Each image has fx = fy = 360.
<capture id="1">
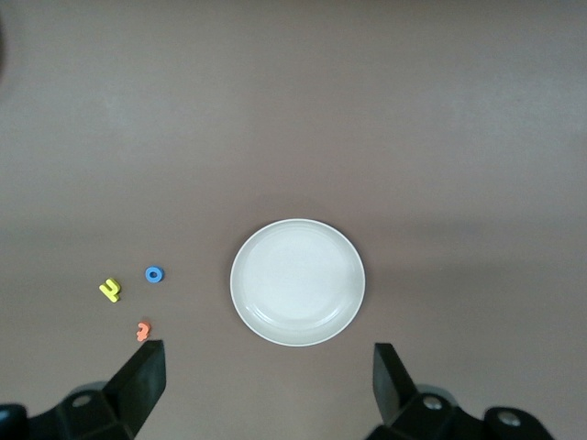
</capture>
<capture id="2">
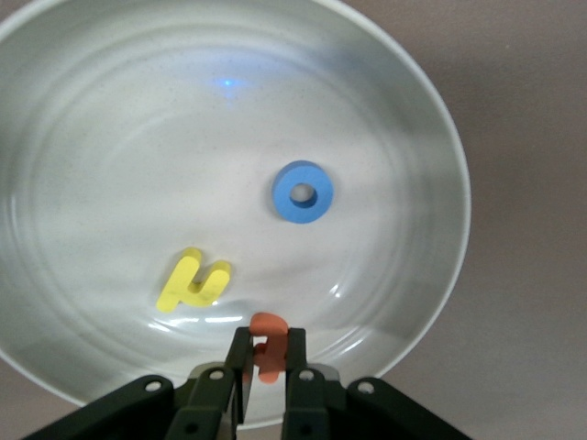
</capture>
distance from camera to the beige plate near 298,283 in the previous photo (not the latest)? The range from the camera to the beige plate near 298,283 in the previous photo (not the latest) is 54.2 cm.
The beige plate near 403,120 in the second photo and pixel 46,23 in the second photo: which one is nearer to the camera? Out of the beige plate near 403,120 in the second photo and pixel 46,23 in the second photo, closest to the camera is pixel 46,23 in the second photo.
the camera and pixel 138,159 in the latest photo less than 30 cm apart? yes
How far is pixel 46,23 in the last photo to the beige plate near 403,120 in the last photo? Pixel 46,23 in the last photo and the beige plate near 403,120 in the last photo are 11.7 cm apart.
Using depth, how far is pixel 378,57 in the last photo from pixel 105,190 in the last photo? Going straight from pixel 378,57 in the last photo to pixel 105,190 in the last photo covers 11.4 cm.
